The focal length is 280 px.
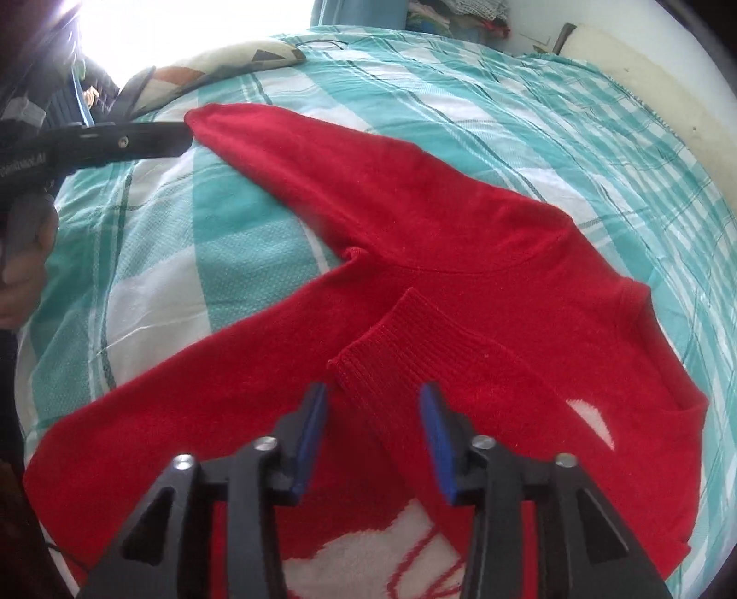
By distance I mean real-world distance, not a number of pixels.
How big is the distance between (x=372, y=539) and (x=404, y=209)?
0.616 ft

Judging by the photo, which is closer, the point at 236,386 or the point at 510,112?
the point at 236,386

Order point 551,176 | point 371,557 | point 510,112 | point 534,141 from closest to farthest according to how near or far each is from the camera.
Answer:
point 371,557 → point 551,176 → point 534,141 → point 510,112

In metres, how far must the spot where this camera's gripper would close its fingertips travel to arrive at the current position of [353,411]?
0.014

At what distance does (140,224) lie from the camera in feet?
0.522

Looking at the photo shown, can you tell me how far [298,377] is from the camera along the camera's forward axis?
0.411 feet

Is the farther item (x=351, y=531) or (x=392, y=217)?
(x=392, y=217)

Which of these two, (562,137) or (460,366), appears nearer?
(460,366)

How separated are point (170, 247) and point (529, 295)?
0.763 ft

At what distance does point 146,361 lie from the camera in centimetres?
11.8

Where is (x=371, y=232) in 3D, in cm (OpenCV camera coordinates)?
(0.0, -5.0, 16.3)

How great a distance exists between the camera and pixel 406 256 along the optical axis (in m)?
0.158

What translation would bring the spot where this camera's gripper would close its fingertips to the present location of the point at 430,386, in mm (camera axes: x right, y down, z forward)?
(23, -8, -17)

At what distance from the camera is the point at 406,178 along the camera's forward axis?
189 mm

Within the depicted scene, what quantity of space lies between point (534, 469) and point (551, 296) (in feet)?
0.408

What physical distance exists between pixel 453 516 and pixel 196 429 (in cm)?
12.3

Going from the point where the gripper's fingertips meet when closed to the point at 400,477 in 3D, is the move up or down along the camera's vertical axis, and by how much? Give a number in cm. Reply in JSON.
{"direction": "down", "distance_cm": 3.4}

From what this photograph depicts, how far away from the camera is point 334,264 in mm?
161

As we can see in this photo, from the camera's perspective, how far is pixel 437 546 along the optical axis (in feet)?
0.309

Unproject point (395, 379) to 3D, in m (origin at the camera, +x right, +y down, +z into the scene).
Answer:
(0.011, 0.029, 0.126)

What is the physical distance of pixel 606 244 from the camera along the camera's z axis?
19.4cm

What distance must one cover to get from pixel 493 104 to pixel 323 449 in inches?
18.62

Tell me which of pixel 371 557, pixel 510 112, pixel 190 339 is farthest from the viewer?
pixel 510 112

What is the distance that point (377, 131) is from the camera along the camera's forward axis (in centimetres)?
23.0

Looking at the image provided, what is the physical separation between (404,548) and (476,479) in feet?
0.215

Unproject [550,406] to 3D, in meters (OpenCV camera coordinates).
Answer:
(0.091, 0.046, 0.120)

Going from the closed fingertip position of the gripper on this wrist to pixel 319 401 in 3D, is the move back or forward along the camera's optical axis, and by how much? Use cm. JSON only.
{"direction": "back", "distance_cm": 2.5}
